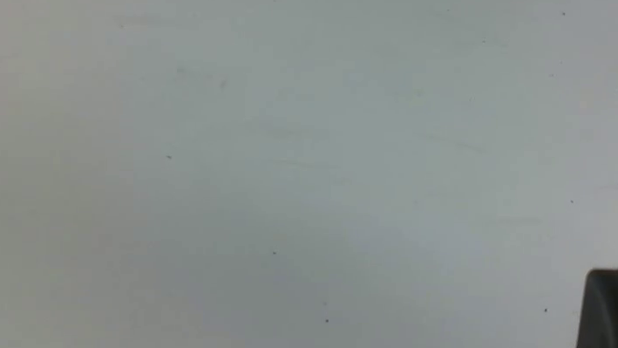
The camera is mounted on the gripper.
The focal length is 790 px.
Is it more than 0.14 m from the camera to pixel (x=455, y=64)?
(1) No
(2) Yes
(2) Yes
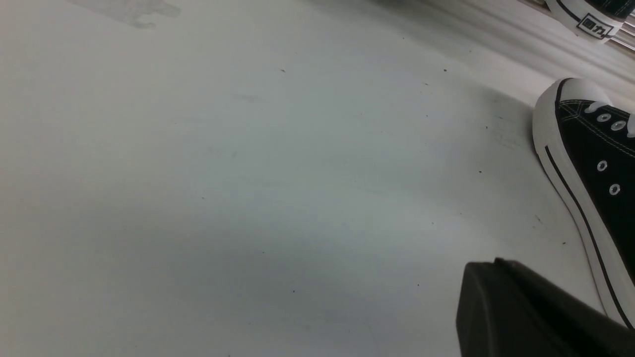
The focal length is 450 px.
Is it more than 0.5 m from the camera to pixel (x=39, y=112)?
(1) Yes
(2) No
(2) No
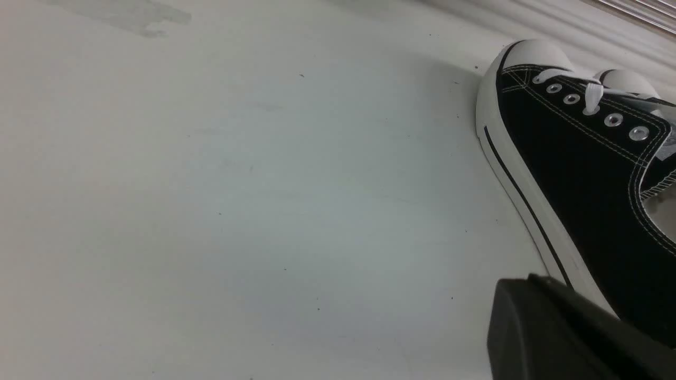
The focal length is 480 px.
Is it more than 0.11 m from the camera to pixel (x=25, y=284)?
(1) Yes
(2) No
(1) Yes
